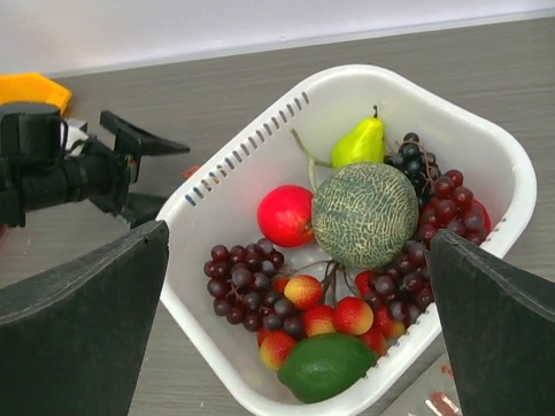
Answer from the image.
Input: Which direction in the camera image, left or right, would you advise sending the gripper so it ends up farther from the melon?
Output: left
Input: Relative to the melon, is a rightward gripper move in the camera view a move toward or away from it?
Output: toward
